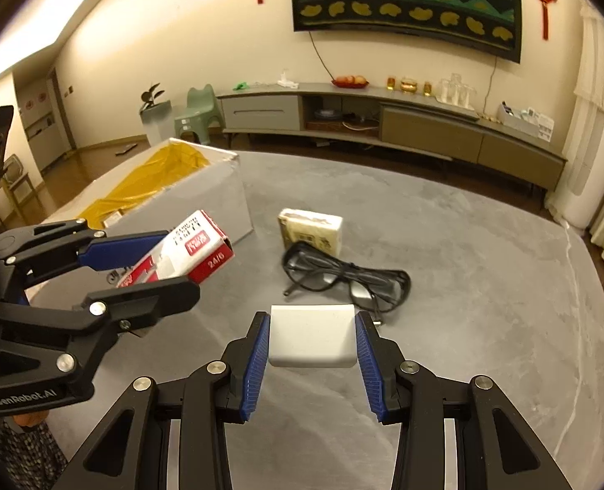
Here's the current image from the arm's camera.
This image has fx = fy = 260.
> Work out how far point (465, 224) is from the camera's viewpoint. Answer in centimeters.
35.4 centimeters
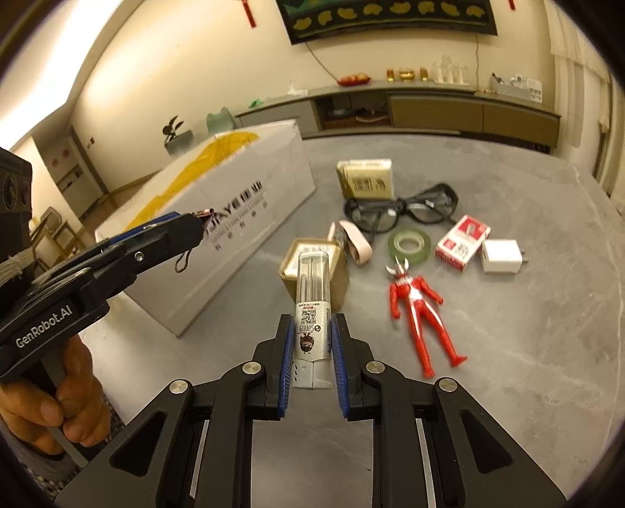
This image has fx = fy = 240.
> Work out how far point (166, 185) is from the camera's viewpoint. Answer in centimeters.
38.6 centimeters
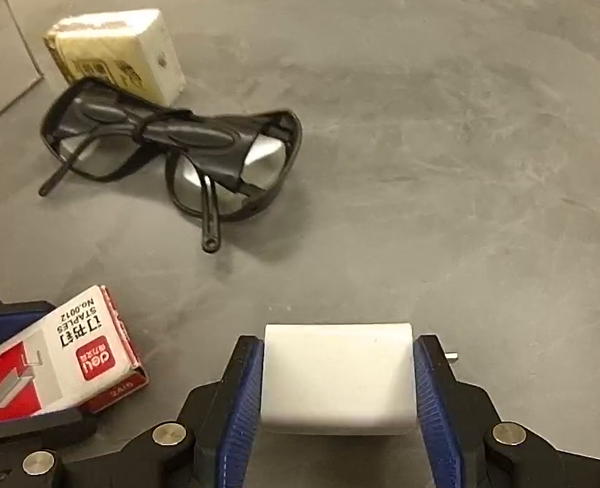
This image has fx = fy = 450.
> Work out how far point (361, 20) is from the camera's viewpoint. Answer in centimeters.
27.0 centimeters
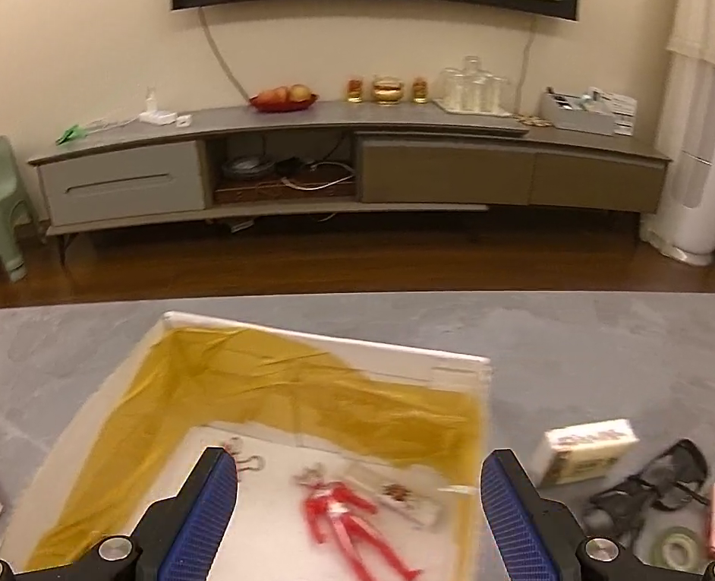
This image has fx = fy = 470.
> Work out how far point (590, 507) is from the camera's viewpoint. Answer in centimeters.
28.2 centimeters
